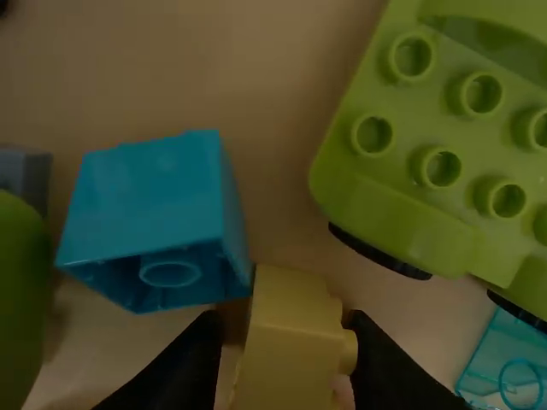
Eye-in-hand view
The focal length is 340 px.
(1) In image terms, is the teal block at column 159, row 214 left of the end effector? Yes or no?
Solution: Yes
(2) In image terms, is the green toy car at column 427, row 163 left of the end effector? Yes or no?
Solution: No
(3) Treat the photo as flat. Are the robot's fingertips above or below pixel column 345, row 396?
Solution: In the photo, the robot's fingertips are above pixel column 345, row 396.
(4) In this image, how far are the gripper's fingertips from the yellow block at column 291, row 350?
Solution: About 0.9 inches from the yellow block at column 291, row 350.
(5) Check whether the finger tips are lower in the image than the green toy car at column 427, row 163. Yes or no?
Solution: Yes.
